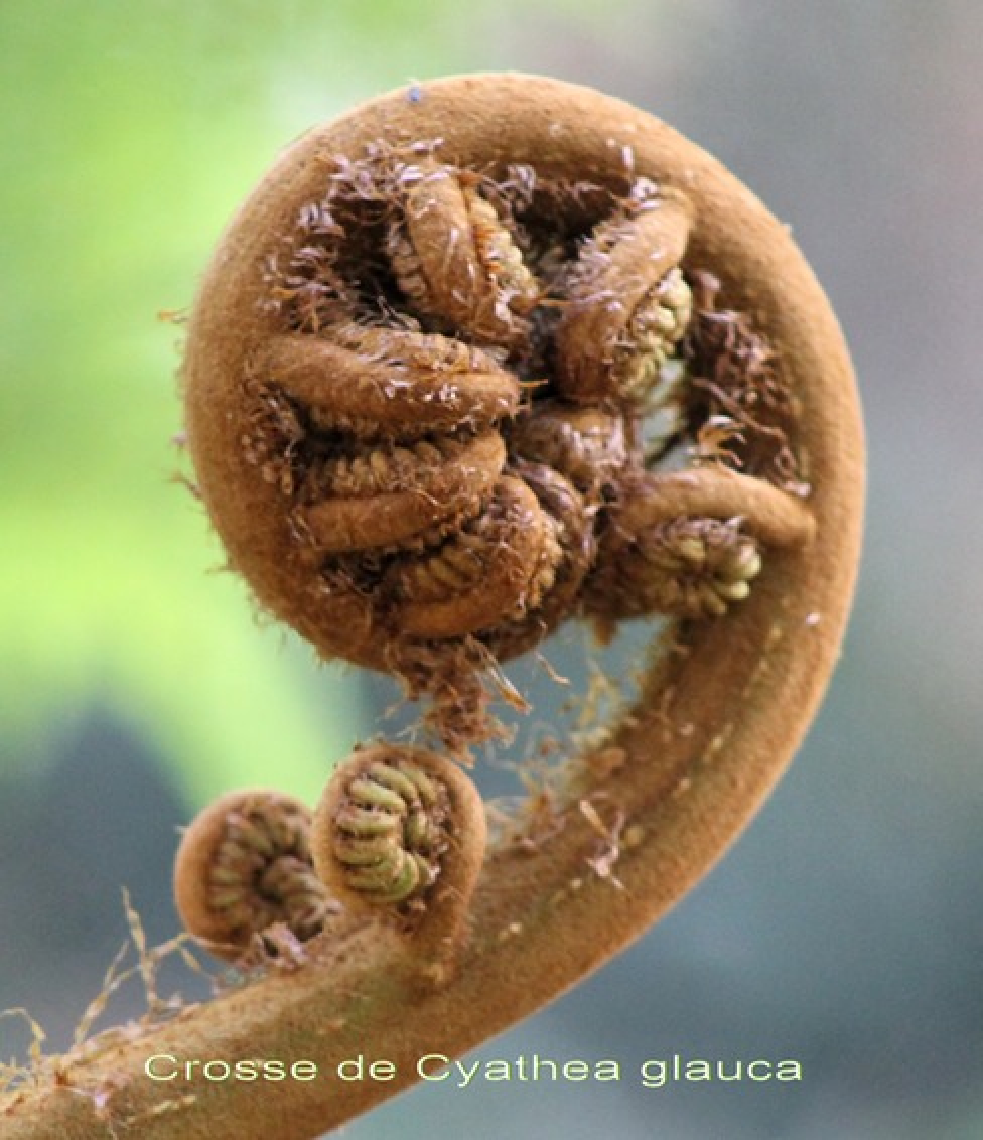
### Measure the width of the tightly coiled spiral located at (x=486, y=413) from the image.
About 53 millimeters across.

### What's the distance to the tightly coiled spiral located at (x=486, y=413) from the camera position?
Looks like 260 millimeters.

